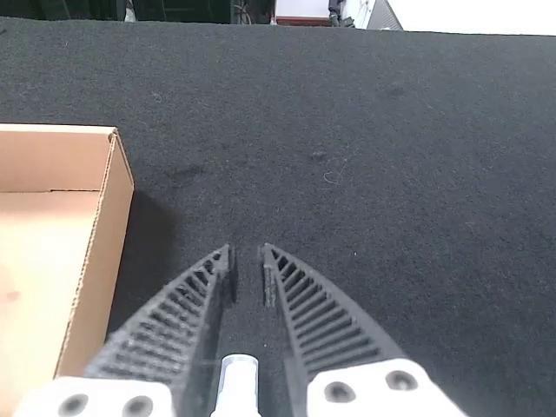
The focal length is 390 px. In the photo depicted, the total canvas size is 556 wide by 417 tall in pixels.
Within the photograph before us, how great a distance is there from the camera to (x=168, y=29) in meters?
0.372

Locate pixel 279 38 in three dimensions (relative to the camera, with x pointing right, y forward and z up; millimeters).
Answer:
(6, 376, 158)

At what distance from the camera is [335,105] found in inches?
12.71

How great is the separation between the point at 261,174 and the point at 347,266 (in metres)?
0.087

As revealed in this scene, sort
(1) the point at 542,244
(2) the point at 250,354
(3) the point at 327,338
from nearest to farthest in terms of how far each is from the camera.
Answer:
(3) the point at 327,338, (2) the point at 250,354, (1) the point at 542,244

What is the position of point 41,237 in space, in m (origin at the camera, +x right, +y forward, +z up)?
(-0.136, 0.231, -0.020)

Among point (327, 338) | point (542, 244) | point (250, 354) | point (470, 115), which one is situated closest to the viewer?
point (327, 338)

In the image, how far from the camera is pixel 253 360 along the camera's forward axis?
0.630 ft

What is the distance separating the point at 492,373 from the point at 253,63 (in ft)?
0.946

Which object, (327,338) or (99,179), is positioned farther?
(99,179)

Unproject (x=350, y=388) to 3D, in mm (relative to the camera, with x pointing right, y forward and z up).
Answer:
(15, 76, -35)

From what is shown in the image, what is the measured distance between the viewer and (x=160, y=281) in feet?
0.720

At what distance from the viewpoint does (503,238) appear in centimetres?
25.5

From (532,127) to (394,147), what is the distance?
125mm

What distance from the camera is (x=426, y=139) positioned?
0.306 m

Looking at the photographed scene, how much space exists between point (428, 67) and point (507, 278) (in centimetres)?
21.2

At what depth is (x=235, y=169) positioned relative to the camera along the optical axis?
273mm

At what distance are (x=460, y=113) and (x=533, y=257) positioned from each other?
135 millimetres

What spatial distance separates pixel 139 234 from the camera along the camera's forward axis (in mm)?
237

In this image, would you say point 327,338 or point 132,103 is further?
point 132,103

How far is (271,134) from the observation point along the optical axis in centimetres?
29.7

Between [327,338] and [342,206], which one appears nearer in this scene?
[327,338]

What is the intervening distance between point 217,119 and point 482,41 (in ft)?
0.945
